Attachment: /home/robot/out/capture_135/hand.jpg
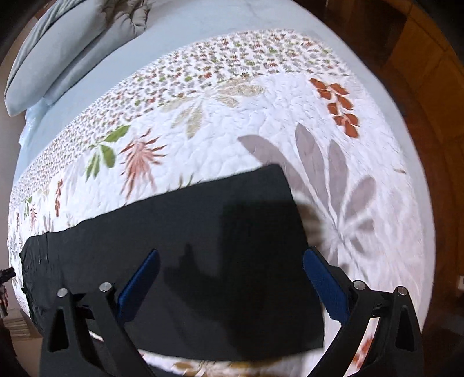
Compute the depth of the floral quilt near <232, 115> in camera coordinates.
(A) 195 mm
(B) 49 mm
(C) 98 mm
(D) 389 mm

A

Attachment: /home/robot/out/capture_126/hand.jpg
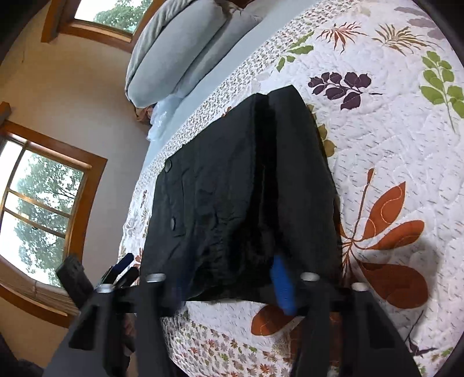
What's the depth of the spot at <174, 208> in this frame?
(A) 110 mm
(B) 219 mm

B

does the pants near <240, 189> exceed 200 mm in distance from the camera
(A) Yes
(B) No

B

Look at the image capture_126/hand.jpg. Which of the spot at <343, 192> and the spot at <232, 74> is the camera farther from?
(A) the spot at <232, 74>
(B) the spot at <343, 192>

A

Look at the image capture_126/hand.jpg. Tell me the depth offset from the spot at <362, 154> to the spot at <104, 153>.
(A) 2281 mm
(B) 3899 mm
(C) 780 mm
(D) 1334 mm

D

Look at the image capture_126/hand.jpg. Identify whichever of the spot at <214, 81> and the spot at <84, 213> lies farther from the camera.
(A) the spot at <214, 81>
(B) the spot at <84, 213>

B

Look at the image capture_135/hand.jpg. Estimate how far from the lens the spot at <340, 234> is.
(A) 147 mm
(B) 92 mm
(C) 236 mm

A

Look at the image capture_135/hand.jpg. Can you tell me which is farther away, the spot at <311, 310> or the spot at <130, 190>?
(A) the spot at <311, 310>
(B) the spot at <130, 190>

B

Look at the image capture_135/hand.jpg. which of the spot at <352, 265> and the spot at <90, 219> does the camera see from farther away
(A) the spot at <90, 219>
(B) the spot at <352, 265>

A

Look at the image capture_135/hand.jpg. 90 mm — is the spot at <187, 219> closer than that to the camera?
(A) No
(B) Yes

A

